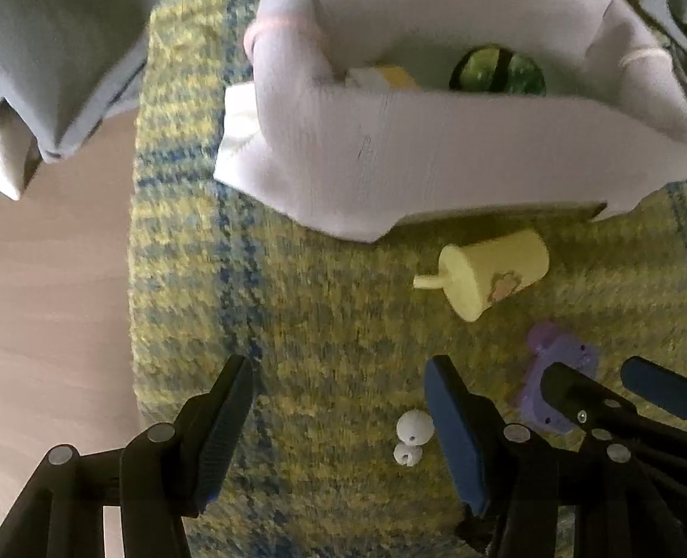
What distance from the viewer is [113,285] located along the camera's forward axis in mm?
220

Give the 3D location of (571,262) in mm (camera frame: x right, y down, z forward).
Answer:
(150, -10, 208)

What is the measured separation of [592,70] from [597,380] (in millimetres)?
210

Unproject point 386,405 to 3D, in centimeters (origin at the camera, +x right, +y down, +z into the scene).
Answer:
(2.5, 7.2, 20.0)

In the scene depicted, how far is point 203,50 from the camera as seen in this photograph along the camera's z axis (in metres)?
0.224

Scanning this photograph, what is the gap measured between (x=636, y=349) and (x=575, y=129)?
0.588 ft

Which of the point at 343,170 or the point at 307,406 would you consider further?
the point at 307,406

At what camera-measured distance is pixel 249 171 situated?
0.205 meters

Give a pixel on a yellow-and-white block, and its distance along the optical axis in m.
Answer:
(381, 76), 0.186 m

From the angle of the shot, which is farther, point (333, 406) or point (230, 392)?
point (333, 406)

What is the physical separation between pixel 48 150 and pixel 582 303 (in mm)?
412

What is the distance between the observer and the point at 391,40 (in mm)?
174

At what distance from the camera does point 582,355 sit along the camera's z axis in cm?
17.1

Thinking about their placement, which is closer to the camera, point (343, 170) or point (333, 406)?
point (343, 170)

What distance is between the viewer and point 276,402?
201 millimetres

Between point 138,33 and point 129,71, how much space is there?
0.036 meters

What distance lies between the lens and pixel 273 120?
117mm

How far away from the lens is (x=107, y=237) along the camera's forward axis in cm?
22.6
